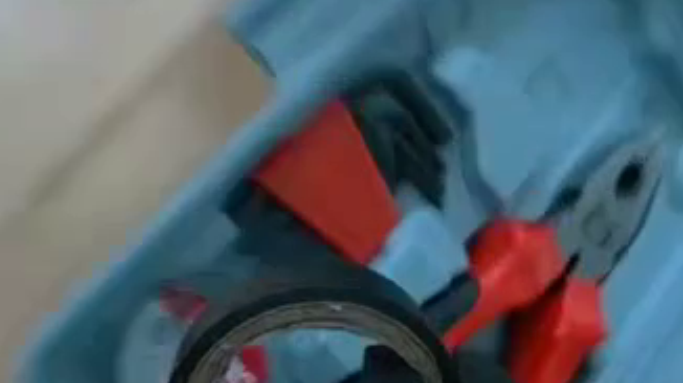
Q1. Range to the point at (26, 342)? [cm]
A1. 15 cm.

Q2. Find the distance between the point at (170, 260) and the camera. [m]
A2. 0.15 m.

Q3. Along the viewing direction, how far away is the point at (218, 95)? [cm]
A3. 17 cm.

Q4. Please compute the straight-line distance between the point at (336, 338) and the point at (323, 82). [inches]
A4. 2 in.

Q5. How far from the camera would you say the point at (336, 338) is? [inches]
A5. 6 in.

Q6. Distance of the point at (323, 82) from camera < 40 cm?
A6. Yes.

